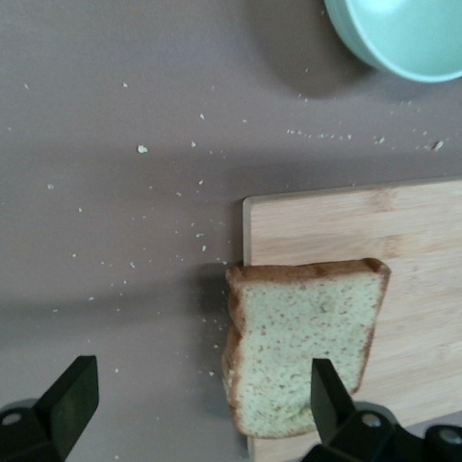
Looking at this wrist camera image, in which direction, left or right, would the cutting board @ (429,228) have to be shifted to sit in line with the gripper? left
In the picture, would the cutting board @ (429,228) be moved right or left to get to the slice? left
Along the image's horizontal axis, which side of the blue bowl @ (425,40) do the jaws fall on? left
